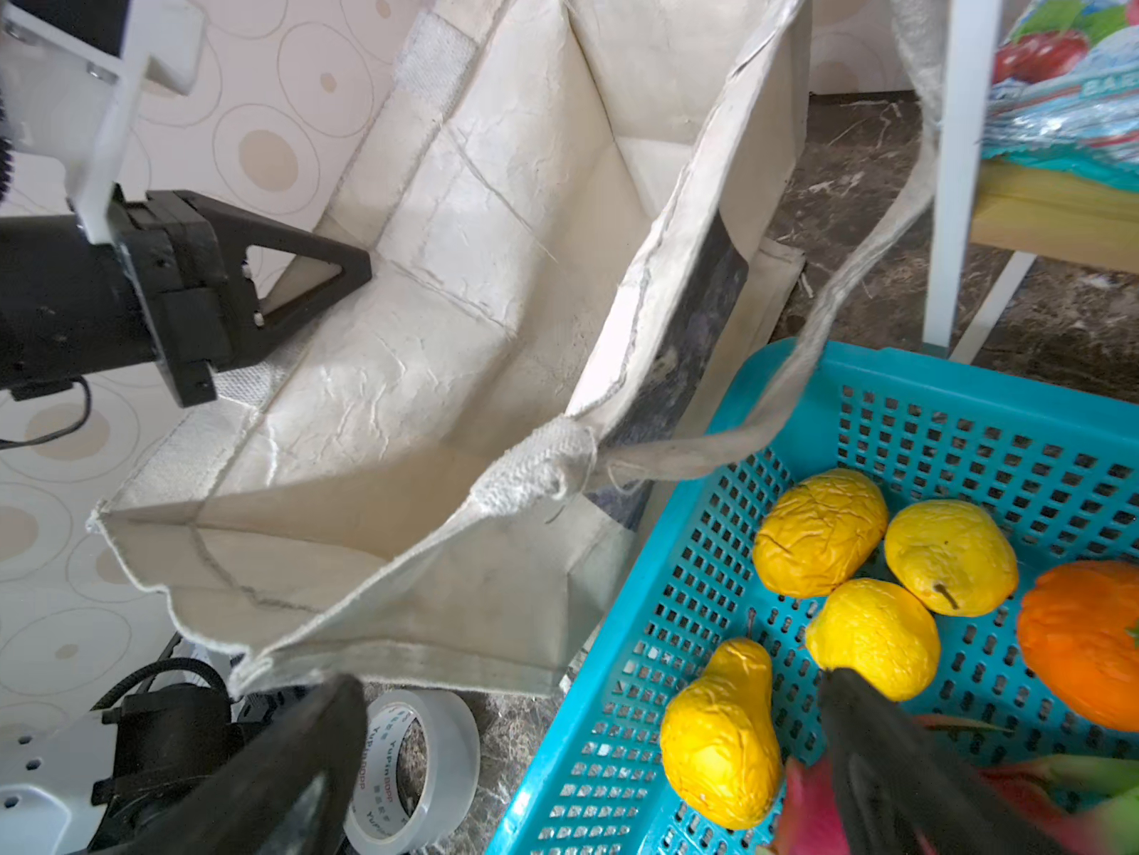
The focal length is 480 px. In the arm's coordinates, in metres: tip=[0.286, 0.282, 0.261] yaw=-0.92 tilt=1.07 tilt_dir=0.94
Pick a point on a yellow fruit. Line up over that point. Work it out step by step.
Yellow fruit: at (719, 743)
Going straight down, the gripper lands at: (772, 712)
Error right in the picture ≈ -0.022 m
Error up in the picture ≈ -0.013 m
Picture right, in the arm's axes = (cos(yaw), sin(yaw)) = (cos(-0.92), sin(-0.92)) = (0.606, -0.796)
Picture up, in the arm's axes = (-sin(yaw), cos(yaw)) = (0.796, 0.606)
Move = error right * picture right + error up * picture up = -0.022 * (0.606, -0.796) + (-0.013) * (0.796, 0.606) = (-0.024, 0.010) m
New position = tip + move = (0.286, 0.282) + (-0.024, 0.010) = (0.262, 0.292) m
Distance to move = sqrt((-0.024)^2 + 0.010^2) = 0.026 m
Already lined up (within 0.02 m)? 0.026 >= 0.02, so no
